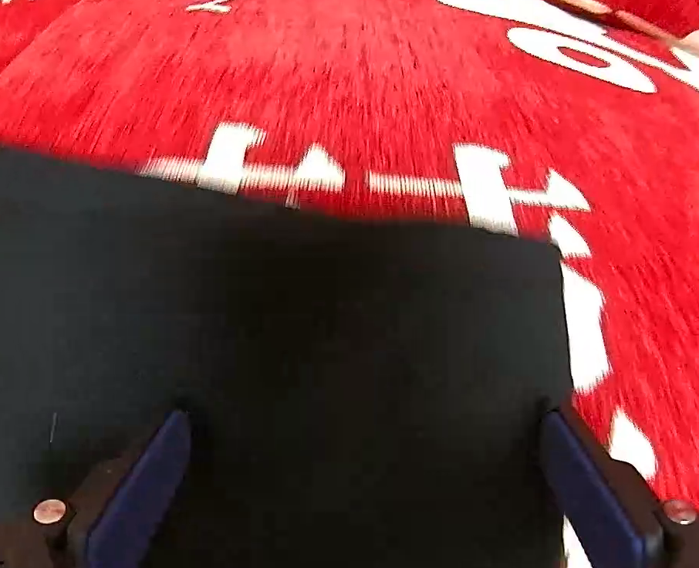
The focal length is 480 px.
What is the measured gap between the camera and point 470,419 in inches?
4.88

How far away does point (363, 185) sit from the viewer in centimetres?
18.8

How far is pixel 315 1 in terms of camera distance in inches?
11.04

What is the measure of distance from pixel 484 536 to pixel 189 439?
0.268 feet

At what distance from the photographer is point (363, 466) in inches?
4.62

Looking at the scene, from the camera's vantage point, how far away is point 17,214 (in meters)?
0.144

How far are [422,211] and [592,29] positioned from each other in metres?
0.282

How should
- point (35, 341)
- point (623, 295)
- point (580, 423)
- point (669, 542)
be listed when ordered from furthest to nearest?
point (623, 295) > point (35, 341) > point (580, 423) > point (669, 542)

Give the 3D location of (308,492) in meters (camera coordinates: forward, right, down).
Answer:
(0.114, -0.011, 0.054)

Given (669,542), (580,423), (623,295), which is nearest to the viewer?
(669,542)

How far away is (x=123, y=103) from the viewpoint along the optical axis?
211mm

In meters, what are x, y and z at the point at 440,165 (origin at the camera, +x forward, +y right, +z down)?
(0.198, 0.039, -0.051)

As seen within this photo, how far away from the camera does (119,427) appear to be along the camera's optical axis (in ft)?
0.381

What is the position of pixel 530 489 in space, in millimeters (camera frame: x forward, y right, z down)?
(115, 49, 57)

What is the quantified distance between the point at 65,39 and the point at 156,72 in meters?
0.119

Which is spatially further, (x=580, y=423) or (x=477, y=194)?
(x=477, y=194)

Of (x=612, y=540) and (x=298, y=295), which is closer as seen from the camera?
(x=612, y=540)

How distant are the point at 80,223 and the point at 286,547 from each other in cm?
12.3

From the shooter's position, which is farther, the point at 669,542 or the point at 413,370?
the point at 413,370

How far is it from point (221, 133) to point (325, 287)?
0.103m

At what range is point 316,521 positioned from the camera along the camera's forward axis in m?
0.110

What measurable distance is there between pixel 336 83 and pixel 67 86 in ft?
0.514

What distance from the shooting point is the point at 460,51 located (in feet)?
0.838
